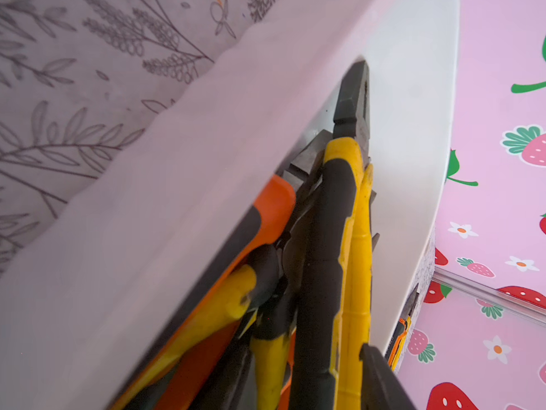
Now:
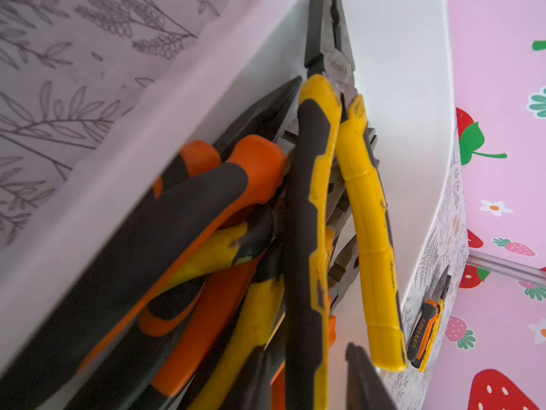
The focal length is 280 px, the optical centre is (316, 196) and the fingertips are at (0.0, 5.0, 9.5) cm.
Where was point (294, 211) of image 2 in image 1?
[319, 270]
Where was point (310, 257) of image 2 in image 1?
[334, 319]
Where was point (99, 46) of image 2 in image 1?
[106, 64]
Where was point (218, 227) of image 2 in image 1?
[228, 274]
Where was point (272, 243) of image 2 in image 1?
[277, 290]
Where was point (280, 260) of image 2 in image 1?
[288, 310]
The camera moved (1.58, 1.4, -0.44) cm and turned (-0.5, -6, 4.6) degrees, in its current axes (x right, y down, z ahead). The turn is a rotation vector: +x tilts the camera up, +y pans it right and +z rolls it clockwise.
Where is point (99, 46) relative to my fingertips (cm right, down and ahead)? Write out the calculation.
In image 1: (106, 64)
Lens distortion: small
With the camera's turn undone = (106, 64) rotated by (0.5, 6, -4.6) degrees = (139, 85)
Disparity in x = 139 - 99 = 40 px
Pixels from centre = 139 - 316 = -177 px
Depth = (focal length * move right - pixels from centre * move ahead) / disparity = (280 * 1.58 - (-177) * (-0.44)) / 40 = (442.4 - 77.88) / 40 = 364.52 / 40 = 9.1 cm
Right of the camera: about -7.1 cm
Down from the camera: about -4.6 cm
From the fingertips = (right, down, depth) - fingertips = (-7.1, -4.6, 9.1) - (0.0, 5.0, 9.5) = (-7.1, -9.6, -0.4) cm
Is that point where the fingertips would close? no
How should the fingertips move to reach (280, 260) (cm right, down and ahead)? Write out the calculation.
In image 1: (288, 310)
Lens distortion: small
With the camera's turn undone = (288, 310) rotated by (0.5, 6, -4.6) degrees = (326, 307)
Disparity in y = 307 - 260 = 47 px
Pixels from centre = 307 - 196 = 111 px
Depth = (focal length * move down - pixels from centre * move ahead) / disparity = (280 * 1.4 - 111 * (-0.44)) / 47 = (392 - (-48.84)) / 47 = 440.84 / 47 = 9.4 cm
Right of the camera = (x - centre x) * depth / focal length = (280 - 316) * 9.4 / 280 = -1.2 cm
Down from the camera = (y - centre y) * depth / focal length = (260 - 196) * 9.4 / 280 = 2.1 cm
From the fingertips = (right, down, depth) - fingertips = (-1.2, 2.1, 9.4) - (0.0, 5.0, 9.5) = (-1.2, -2.9, -0.1) cm
Is that point where the fingertips would close? no
